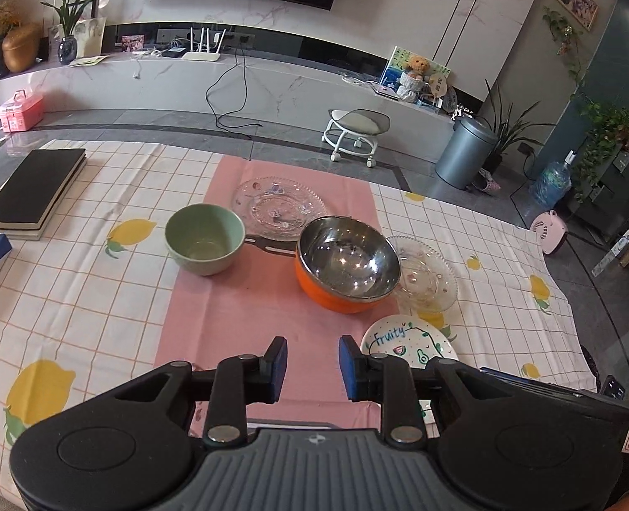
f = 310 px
**Measure the straight-line distance from pixel (564, 201) to the desk at (86, 291). (in centimetres)**
Approx. 315.6 cm

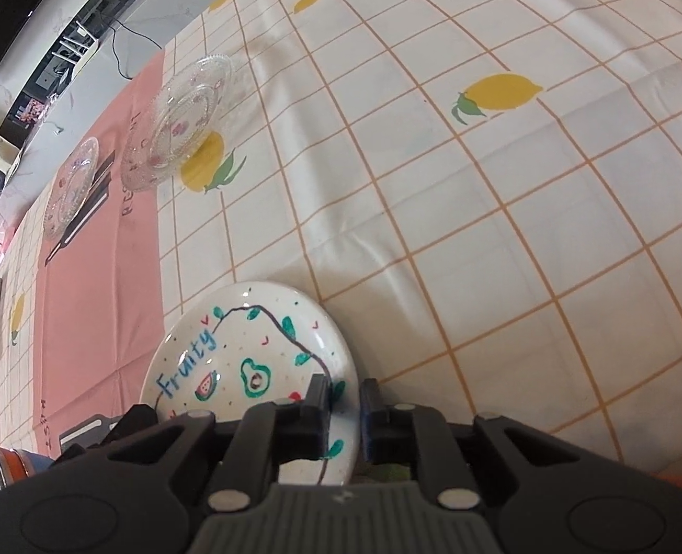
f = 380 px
**Measure the straight-line distance from the lemon-print tablecloth at (455, 203) to the plate at (246, 355). (in centimetres)**
Approx. 12.5 cm

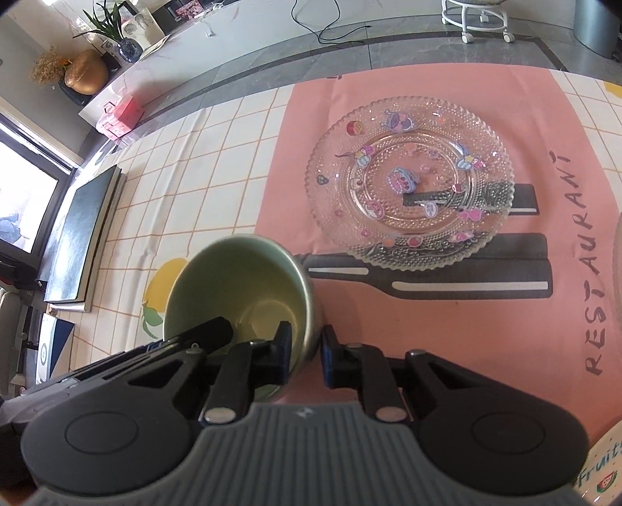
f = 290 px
**Measure the straight-line distance from pixel (362, 51) to the black book at (82, 234). (in centimetres)**
Approx. 110.4 cm

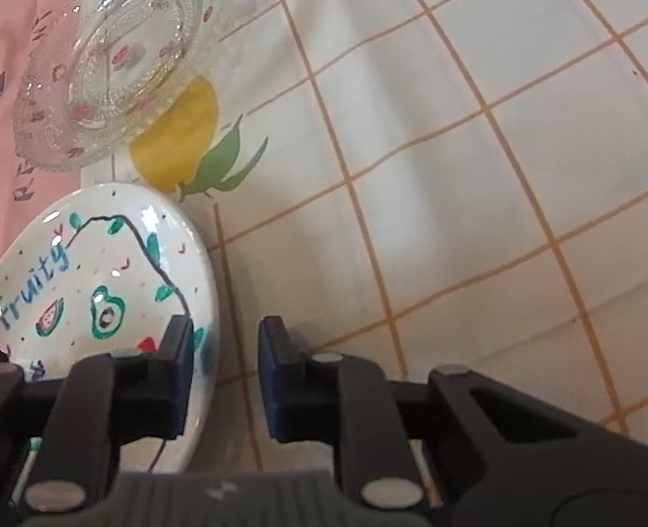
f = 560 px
**Measure the straight-line distance from pixel (442, 244) to pixel (11, 388). (in centimetres)**
Approx. 11.8 cm

